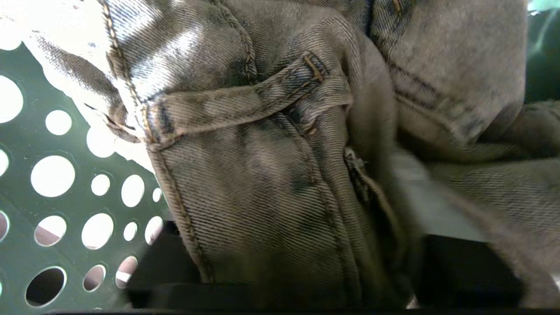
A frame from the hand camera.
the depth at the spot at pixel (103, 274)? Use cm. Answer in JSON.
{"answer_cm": 15}
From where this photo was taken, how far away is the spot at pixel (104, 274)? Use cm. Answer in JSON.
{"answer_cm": 15}
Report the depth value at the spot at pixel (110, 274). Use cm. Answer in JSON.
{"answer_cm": 15}
